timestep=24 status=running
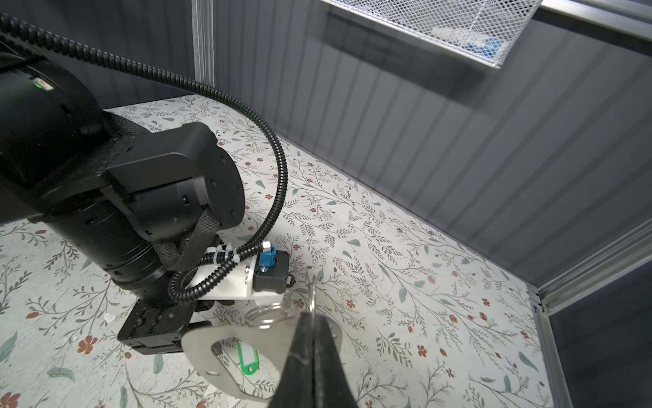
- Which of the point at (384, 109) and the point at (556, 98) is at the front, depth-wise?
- Out of the point at (384, 109) and the point at (556, 98), closest to the camera is the point at (556, 98).
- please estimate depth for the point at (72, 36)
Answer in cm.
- The point at (72, 36) has a depth from the camera of 53.8 cm.
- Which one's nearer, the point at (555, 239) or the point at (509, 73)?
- Between the point at (555, 239) and the point at (509, 73), the lens is nearest to the point at (509, 73).
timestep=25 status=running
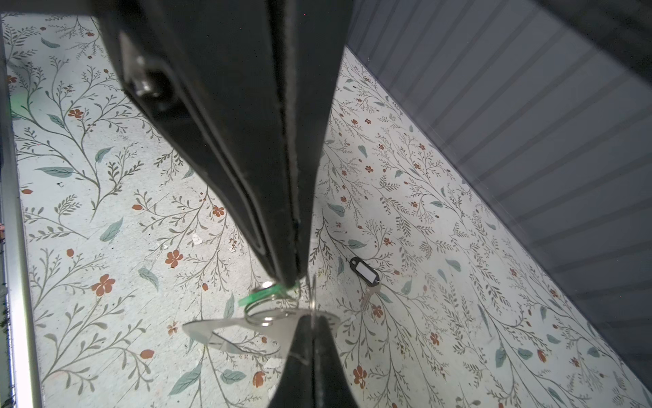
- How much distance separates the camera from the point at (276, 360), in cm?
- The picture puts the point at (276, 360) at a depth of 24.8 cm.
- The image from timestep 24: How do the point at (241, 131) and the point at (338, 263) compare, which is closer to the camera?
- Looking at the point at (241, 131) and the point at (338, 263), what sits nearer the lens is the point at (338, 263).
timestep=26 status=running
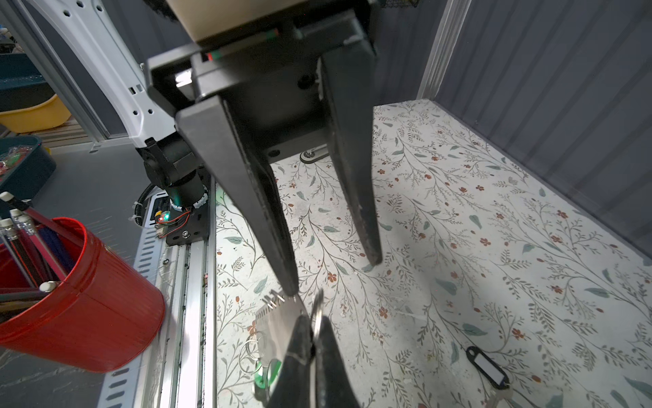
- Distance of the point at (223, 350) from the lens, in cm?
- The point at (223, 350) lies at roughly 30.2 cm from the camera.
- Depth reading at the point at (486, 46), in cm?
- From where the picture was taken, the point at (486, 46) is about 61.8 cm away.
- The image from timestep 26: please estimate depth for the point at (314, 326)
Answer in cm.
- The z-distance from the camera to the point at (314, 326) is 8.5 cm.
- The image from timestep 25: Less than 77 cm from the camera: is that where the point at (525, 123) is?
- Yes.
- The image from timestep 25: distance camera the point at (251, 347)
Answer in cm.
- The distance between the camera and the point at (251, 347) comes out to 24.6 cm.
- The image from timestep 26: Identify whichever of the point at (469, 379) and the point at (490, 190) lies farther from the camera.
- Out of the point at (469, 379) and the point at (490, 190), the one further from the camera is the point at (490, 190).
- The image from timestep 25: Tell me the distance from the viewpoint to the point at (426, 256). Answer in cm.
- The point at (426, 256) has a depth from the camera of 38.7 cm.
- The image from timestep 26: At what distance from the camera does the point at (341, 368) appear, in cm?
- The point at (341, 368) lies at roughly 6.7 cm from the camera.
